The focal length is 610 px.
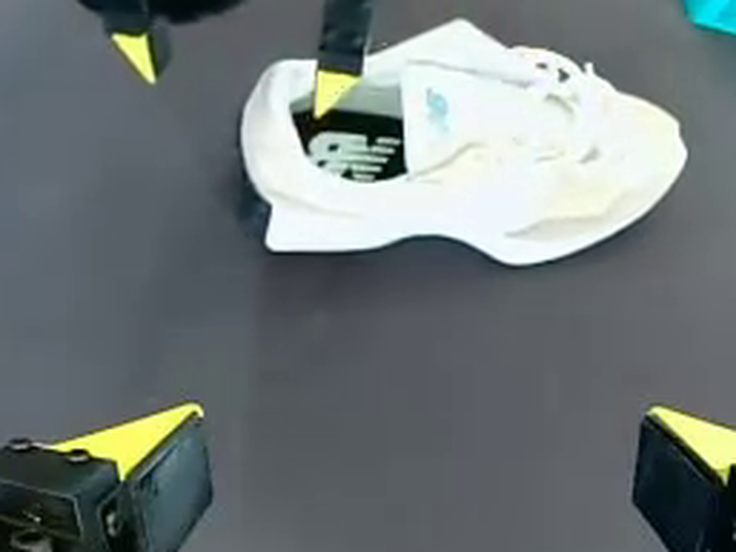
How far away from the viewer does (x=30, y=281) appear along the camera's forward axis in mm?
368

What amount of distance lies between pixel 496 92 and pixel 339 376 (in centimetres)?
19.1

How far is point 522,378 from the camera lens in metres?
0.368

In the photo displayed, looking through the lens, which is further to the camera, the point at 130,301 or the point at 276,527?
the point at 130,301

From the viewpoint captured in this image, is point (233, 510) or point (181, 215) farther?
point (181, 215)

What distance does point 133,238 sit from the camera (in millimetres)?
380

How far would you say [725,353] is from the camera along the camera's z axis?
0.376 metres

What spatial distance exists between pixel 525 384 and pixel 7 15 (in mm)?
508

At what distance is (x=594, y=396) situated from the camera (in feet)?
1.203

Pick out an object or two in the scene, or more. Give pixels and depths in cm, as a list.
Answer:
- white sneaker [473,150]: 30.0 cm

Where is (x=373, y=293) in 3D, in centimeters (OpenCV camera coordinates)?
(0.4, 1.1, 37.9)

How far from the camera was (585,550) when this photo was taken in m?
0.340

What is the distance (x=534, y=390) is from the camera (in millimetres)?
367

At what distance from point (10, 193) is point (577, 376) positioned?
0.413 m

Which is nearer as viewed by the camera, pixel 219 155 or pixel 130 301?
pixel 130 301

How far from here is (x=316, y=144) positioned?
0.353 metres

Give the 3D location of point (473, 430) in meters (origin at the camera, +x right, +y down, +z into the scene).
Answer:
(0.063, 0.096, 0.359)

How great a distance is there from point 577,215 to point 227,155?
23.2 centimetres
